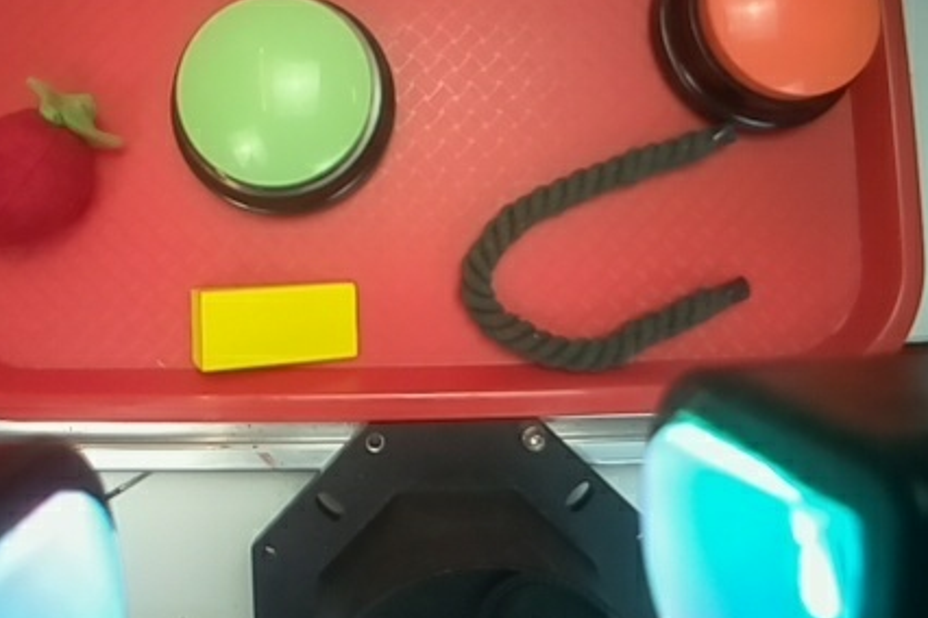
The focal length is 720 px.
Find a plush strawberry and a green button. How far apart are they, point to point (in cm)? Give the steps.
Plush strawberry: at (25, 172), depth ≈ 24.9 cm
Green button: at (279, 94), depth ≈ 25.5 cm
Gap in the image plane ≈ 9.4 cm
Depth gap = 25.5 − 24.9 = 0.6 cm
Distance = √(gap in the image plane² + depth gap²) = √(9.4² + 0.6²) = 9.4 cm
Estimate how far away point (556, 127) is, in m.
0.289
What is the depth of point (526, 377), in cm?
27.8
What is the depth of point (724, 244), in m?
0.286
